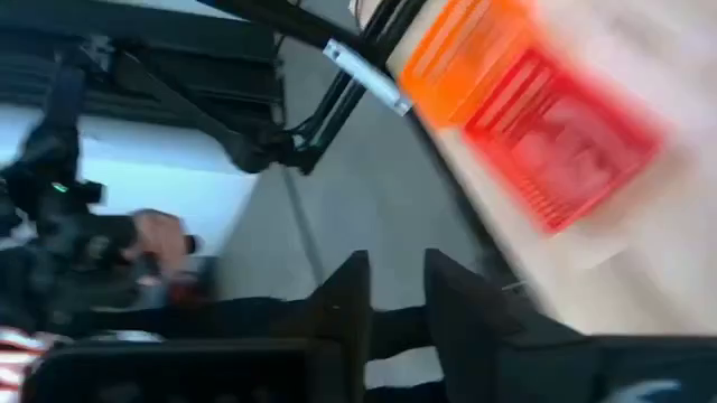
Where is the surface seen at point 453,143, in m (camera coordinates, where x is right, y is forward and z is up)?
(0.114, 0.475, 0.076)

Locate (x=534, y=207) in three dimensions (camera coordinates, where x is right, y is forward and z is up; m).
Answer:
(0.158, 0.339, -0.005)

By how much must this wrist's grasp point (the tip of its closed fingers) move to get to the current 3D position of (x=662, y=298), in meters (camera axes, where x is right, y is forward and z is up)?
(0.233, 0.187, -0.060)

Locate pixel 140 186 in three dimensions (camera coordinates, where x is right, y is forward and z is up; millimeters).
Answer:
(-1675, 2694, 119)

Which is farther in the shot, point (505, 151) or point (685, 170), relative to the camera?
point (505, 151)

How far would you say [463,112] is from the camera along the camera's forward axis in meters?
0.44

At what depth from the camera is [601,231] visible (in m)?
0.33

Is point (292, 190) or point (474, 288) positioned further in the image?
point (292, 190)

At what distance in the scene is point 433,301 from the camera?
0.09 meters

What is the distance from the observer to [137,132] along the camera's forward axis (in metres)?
2.50

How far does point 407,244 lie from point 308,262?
0.87 m

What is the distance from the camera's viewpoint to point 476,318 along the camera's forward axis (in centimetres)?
6.7

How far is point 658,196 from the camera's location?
0.30 meters

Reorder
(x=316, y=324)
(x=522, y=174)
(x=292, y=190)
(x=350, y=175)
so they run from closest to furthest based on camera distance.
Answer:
(x=316, y=324)
(x=522, y=174)
(x=350, y=175)
(x=292, y=190)

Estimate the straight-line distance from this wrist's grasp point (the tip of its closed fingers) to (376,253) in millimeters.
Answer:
1682

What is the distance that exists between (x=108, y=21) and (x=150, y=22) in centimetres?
25.2

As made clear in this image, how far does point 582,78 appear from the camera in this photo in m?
0.36

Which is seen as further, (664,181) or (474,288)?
(664,181)

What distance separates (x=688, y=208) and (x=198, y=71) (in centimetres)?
292.1

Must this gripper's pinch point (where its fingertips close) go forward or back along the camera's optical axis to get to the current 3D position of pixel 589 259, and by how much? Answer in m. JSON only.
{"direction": "forward", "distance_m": 0.230}

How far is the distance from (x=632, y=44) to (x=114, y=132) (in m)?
2.88

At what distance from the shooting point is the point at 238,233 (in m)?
3.28

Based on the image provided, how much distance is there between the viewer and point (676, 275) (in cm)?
29.0

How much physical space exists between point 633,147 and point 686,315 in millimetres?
143

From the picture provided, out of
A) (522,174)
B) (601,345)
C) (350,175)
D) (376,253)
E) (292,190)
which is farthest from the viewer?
(292,190)

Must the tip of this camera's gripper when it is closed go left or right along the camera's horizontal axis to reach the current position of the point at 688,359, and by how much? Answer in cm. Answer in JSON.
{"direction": "right", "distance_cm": 2.1}

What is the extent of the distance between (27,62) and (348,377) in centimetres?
299.9
